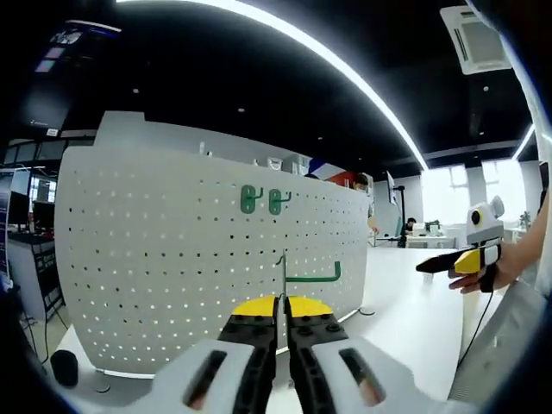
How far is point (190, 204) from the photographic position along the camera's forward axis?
231 mm

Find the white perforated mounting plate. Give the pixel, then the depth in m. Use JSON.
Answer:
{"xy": [165, 259], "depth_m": 0.204}

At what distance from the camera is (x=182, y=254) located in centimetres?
22.1

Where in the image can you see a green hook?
[314, 278]

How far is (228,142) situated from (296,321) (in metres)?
3.154

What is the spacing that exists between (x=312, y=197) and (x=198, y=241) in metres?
0.235

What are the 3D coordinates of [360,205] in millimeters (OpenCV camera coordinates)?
(235, -13, 488)

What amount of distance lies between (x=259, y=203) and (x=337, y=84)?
246.2 centimetres

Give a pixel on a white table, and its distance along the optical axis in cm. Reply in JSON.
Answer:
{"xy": [414, 319], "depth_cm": 33.5}

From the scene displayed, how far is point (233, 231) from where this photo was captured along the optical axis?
26.6cm

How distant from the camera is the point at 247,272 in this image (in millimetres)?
275

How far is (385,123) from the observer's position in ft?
8.809

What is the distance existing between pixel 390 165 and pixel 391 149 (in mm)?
929

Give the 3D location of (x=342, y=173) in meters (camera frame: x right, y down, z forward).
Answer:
(1.723, -0.972, 4.602)

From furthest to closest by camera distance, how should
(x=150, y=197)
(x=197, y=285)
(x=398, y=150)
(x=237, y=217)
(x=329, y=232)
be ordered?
(x=398, y=150)
(x=329, y=232)
(x=237, y=217)
(x=197, y=285)
(x=150, y=197)

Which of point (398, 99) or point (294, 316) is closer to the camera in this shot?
point (294, 316)

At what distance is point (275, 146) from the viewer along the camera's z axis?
344.1cm

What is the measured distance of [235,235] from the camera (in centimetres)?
26.7

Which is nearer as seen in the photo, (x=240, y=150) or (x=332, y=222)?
(x=332, y=222)

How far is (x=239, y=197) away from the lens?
27.5cm
